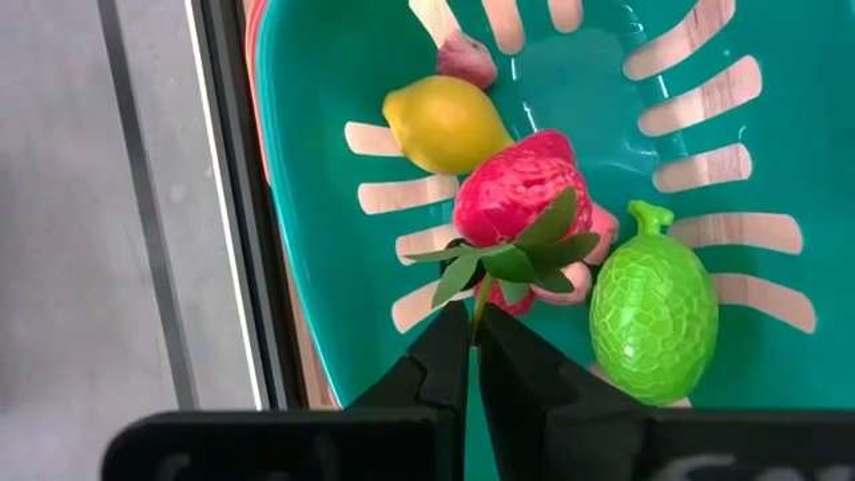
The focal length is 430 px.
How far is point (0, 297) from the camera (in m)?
1.774
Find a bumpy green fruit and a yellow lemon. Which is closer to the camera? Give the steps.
Bumpy green fruit: pixel (653, 307), depth ~ 15.9 cm
Yellow lemon: pixel (444, 127), depth ~ 18.4 cm
Depths: 15.9 < 18.4
Answer: bumpy green fruit
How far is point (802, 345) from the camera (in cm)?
14.1
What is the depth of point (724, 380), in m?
0.168
